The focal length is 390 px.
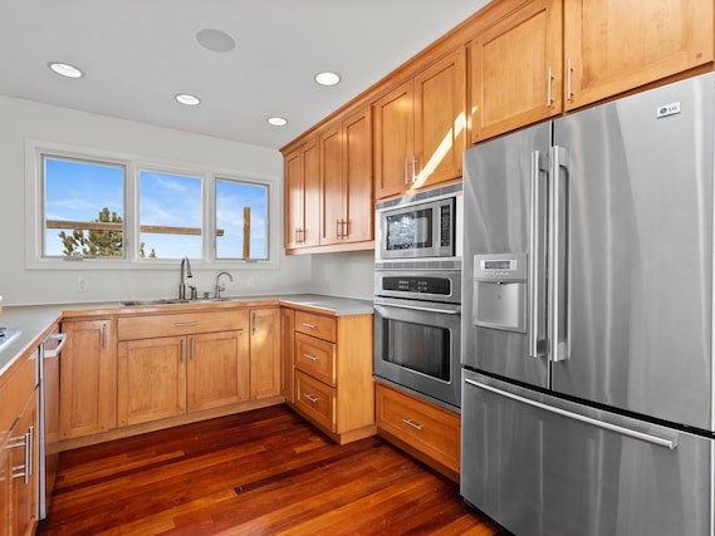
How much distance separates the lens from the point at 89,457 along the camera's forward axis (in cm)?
243

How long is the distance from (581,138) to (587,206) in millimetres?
247

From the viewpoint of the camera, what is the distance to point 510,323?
1.61 meters

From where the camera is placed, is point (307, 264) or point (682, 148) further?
point (307, 264)

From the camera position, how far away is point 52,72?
7.88ft

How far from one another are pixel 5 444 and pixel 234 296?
2614 mm

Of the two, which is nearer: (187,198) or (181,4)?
(181,4)

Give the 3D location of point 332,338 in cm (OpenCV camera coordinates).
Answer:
(-17, 47, 259)

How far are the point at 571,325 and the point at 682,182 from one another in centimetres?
56

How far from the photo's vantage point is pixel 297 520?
1819 mm

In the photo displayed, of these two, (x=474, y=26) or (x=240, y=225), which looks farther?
(x=240, y=225)

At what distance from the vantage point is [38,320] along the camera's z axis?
195 cm

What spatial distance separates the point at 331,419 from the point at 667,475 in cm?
183

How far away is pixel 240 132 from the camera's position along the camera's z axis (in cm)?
347

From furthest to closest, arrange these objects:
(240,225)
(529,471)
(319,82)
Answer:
(240,225) > (319,82) > (529,471)

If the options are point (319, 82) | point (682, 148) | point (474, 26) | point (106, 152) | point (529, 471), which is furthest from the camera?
point (106, 152)

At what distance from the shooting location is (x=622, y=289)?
129cm

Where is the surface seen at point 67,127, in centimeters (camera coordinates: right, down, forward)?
(-226, -109, 297)

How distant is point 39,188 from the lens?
292 cm

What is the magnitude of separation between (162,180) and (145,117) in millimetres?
541

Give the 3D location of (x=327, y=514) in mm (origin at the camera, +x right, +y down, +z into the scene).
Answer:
(-147, 1191, 1869)

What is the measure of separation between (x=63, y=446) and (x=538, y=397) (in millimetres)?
2920

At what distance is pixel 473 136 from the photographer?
1.97 metres
